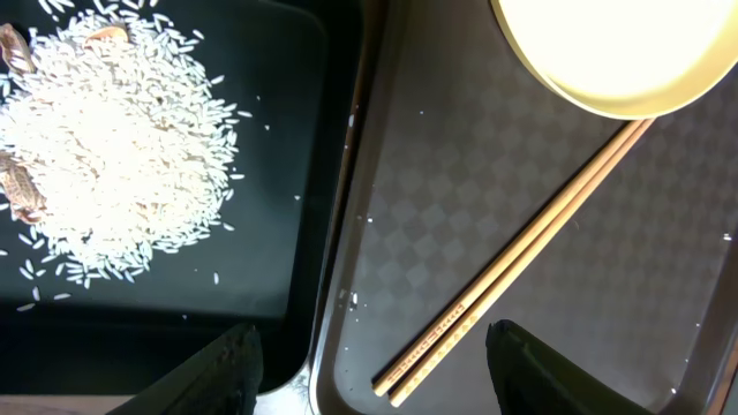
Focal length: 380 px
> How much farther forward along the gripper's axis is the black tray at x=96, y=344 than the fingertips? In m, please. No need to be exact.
0.06 m.
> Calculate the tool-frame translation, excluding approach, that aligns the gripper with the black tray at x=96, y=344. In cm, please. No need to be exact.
Left by 13 cm, down by 6 cm.
